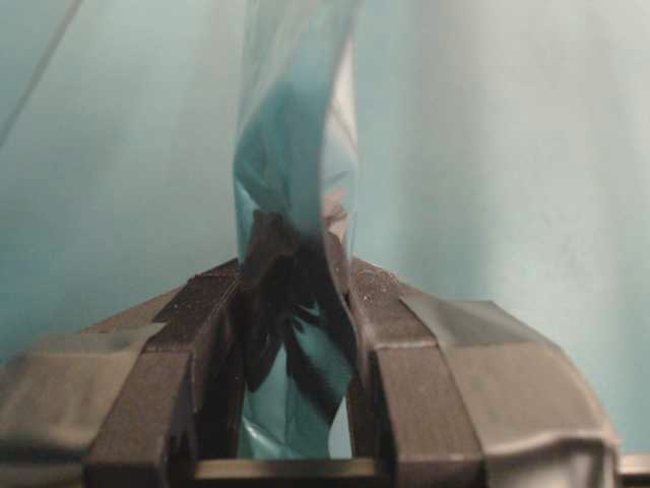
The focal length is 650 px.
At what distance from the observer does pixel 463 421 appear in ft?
0.22

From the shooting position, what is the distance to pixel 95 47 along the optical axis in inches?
7.91

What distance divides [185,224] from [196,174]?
0.055ft

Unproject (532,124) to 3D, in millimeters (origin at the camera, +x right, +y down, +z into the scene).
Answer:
(69, -36, 202)

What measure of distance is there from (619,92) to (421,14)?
0.07 metres

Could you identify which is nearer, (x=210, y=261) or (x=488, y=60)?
(x=210, y=261)

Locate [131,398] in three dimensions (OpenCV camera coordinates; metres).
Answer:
(-0.020, 0.017, 0.071)

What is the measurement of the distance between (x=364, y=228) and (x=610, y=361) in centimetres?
7.1

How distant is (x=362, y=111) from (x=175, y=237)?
0.07 metres

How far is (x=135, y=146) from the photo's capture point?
0.18 meters

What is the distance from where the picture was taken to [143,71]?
7.80 inches

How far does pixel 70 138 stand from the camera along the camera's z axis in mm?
182

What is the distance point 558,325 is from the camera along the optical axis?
0.17 m

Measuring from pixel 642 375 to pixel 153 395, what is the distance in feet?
0.44

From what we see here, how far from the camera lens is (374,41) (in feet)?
0.72

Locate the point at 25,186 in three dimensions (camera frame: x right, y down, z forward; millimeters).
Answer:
(-77, -14, 172)

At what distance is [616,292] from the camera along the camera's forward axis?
173mm

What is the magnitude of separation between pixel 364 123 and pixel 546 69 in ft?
0.23

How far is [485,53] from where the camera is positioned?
0.722 feet
